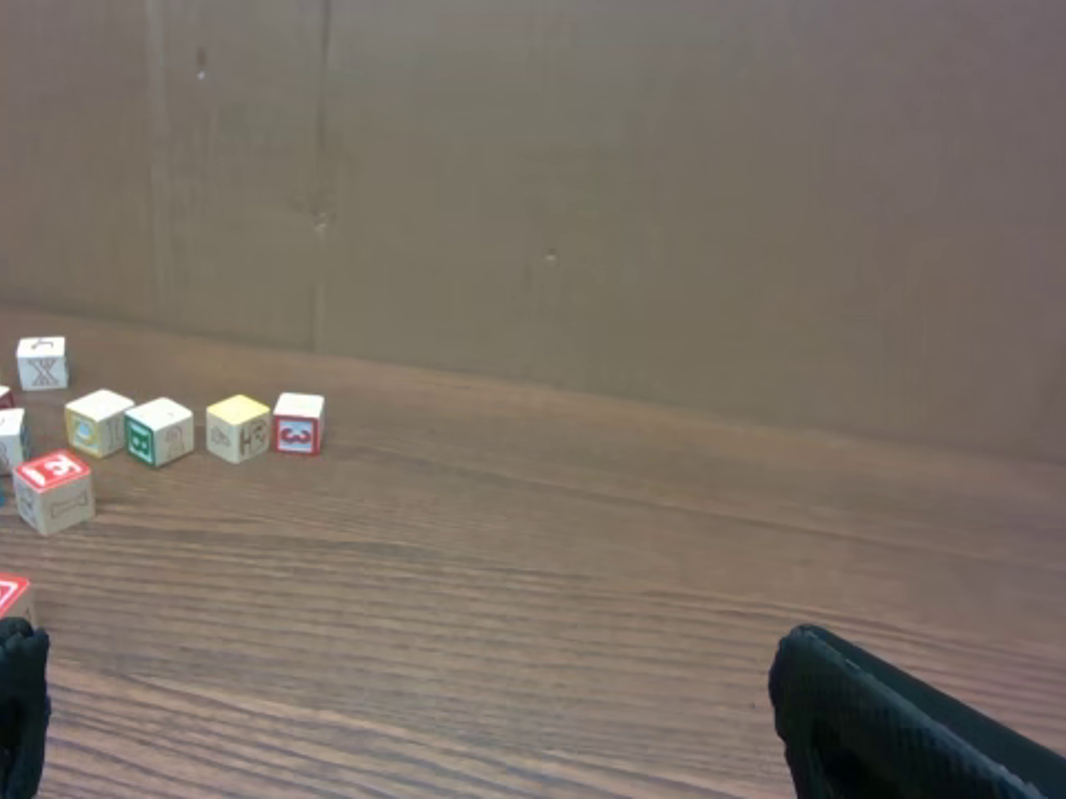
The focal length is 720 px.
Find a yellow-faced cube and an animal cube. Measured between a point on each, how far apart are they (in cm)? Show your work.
Yellow-faced cube: at (240, 418), depth ~ 45.8 cm
Animal cube: at (96, 411), depth ~ 44.7 cm
Difference in the image plane ~ 8.8 cm
Depth difference = 45.8 - 44.7 = 1.1 cm
Distance = sqrt(difference in the image plane**2 + depth difference**2) = sqrt(8.8**2 + 1.1**2) = 8.9 cm
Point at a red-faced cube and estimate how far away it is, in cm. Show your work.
Location: (298, 409)
Edges: (298, 393), (298, 453)
Apparent size = 453 - 393 = 60 px
Actual size ~ 4.0 cm
Depth = focal length * actual size / apparent size = 720 * 4.0 / 60 = 48.0 cm
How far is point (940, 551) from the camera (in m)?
0.46
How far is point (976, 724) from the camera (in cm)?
6.8
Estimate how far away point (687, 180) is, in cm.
53.8
